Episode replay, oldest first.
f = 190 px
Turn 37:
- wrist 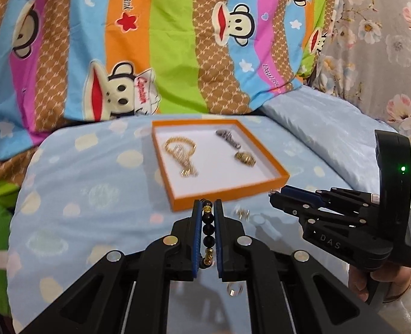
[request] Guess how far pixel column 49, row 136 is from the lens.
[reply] The camera is separated from pixel column 49, row 136 by 0.308 metres.
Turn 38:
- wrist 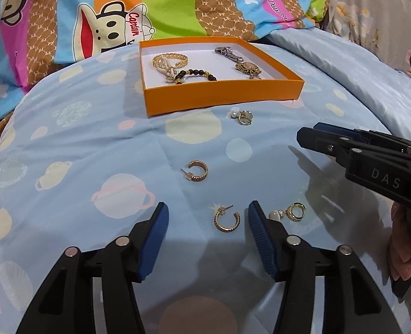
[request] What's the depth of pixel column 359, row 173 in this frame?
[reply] Pixel column 359, row 173 appears at a camera distance of 0.078 metres.
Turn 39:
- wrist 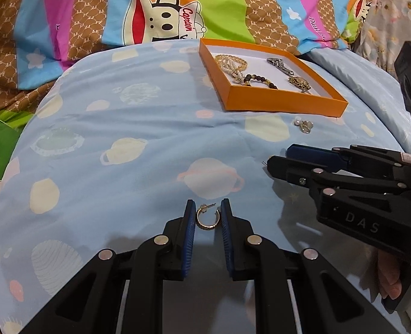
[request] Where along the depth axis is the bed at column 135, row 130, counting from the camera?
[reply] Seen from the camera, the bed at column 135, row 130 lies at a depth of 0.167 metres.
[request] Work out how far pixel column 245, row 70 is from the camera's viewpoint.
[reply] By my estimate, pixel column 245, row 70 is 0.279 metres from the camera.
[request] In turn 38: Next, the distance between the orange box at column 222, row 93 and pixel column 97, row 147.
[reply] The estimated distance from pixel column 97, row 147 to the orange box at column 222, row 93 is 0.139 metres.
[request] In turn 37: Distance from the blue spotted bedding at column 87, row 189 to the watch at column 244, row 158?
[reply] The segment joining the watch at column 244, row 158 and the blue spotted bedding at column 87, row 189 has a length of 0.285 metres.
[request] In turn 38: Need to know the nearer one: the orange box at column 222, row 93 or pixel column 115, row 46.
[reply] Of the orange box at column 222, row 93 and pixel column 115, row 46, nearest the camera position is the orange box at column 222, row 93.
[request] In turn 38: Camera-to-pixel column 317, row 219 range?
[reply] Looking through the camera, pixel column 317, row 219 is about 0.126 metres away.
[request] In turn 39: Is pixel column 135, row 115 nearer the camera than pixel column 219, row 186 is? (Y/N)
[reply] N
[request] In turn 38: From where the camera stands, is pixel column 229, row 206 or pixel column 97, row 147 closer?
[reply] Between pixel column 229, row 206 and pixel column 97, row 147, the one that comes first in depth is pixel column 229, row 206.
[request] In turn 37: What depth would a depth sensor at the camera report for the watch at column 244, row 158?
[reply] Along the camera's viewing axis, the watch at column 244, row 158 is 0.353 metres out.
